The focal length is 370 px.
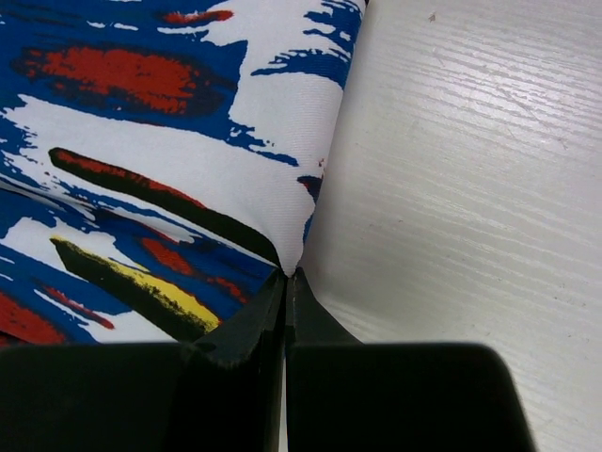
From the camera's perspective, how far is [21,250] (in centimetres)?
19.0

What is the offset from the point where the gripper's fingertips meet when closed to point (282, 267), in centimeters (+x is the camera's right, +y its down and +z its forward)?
(-0.3, -0.3, 0.3)

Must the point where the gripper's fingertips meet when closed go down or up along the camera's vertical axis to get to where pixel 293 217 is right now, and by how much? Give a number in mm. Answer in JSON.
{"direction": "up", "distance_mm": 24}

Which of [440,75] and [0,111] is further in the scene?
[0,111]

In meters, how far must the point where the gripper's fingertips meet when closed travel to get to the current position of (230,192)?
0.044

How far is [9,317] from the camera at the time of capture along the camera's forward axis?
191 mm

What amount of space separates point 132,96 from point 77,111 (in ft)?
0.107

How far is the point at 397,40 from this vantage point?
155 mm

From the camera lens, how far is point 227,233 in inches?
6.28

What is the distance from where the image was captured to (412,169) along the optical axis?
0.528ft

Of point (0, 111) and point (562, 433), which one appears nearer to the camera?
point (562, 433)

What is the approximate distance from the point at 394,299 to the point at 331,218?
47 millimetres

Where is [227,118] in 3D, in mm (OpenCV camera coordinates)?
(-33, -48, 161)

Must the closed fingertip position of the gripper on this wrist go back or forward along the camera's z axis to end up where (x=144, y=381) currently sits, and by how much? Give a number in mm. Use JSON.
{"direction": "back", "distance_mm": 118}

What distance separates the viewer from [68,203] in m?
0.186

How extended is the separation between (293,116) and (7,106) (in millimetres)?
158

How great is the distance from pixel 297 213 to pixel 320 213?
0.027 meters

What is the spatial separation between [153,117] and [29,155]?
72mm

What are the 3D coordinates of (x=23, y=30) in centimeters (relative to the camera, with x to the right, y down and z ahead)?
(-14.7, -10.4, 19.4)

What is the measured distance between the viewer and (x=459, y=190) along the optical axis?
156mm

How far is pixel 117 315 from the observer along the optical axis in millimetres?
178

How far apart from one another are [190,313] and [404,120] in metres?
0.127

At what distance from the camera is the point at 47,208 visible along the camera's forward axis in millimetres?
195

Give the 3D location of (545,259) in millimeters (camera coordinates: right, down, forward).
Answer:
(99, 13, 150)
